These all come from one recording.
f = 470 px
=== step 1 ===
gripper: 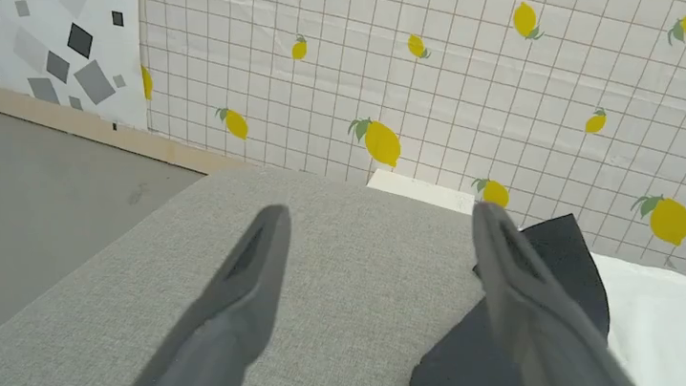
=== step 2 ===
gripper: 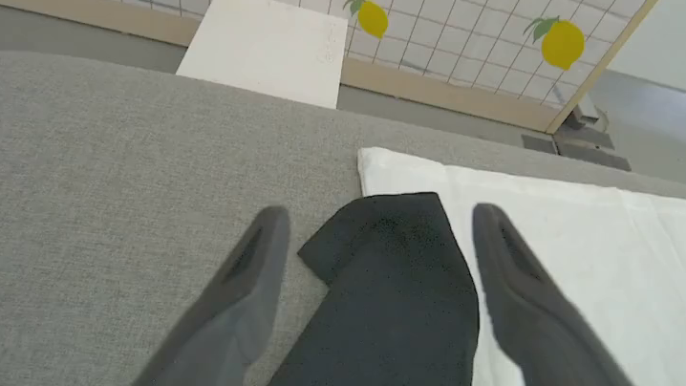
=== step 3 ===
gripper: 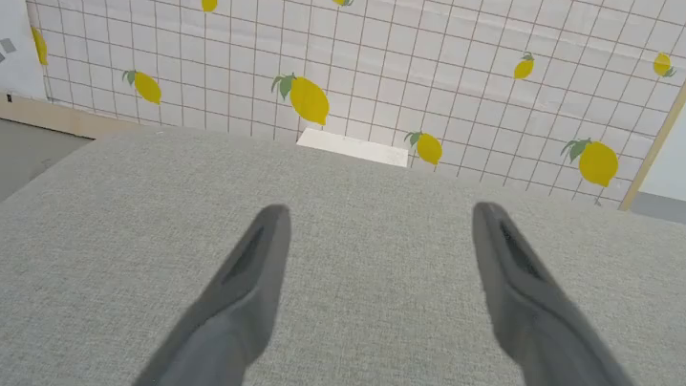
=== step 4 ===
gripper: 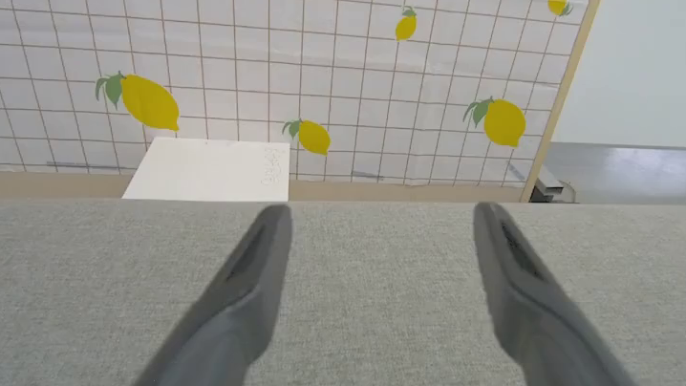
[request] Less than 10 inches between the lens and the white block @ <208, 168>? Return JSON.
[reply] {"value": false}
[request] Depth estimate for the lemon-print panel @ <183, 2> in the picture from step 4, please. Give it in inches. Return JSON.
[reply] {"value_in": 26.5}
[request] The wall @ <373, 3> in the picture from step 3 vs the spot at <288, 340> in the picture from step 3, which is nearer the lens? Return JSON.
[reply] {"value": "spot at <288, 340> in the picture from step 3"}
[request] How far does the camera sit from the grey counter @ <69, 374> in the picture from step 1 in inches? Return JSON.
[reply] {"value_in": 10.4}
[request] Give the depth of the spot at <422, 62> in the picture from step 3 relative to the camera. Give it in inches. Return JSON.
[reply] {"value_in": 34.7}
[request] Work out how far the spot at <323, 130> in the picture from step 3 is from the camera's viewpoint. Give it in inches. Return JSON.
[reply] {"value_in": 39.0}
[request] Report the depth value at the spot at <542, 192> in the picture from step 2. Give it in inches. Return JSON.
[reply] {"value_in": 13.5}
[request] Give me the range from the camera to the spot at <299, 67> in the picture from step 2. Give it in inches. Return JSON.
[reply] {"value_in": 28.0}
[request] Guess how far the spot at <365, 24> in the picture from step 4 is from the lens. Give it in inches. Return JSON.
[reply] {"value_in": 28.0}
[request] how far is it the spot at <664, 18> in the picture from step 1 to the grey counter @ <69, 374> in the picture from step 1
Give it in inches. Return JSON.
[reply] {"value_in": 37.1}
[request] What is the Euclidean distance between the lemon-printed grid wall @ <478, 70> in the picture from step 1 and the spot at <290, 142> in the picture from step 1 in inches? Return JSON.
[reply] {"value_in": 17.4}
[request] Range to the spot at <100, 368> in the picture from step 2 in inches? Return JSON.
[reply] {"value_in": 8.3}
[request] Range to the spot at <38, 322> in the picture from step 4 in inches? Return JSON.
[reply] {"value_in": 8.3}
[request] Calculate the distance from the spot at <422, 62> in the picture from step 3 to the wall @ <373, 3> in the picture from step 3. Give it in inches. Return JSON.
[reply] {"value_in": 5.6}
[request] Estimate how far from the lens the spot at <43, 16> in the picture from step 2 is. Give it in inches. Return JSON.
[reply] {"value_in": 34.2}
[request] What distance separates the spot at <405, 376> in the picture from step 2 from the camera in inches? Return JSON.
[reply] {"value_in": 9.1}
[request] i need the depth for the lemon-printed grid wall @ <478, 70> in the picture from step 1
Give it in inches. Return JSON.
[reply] {"value_in": 34.9}
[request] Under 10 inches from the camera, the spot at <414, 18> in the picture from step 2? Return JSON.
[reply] {"value": false}
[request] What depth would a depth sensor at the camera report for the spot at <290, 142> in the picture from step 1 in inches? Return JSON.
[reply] {"value_in": 42.6}
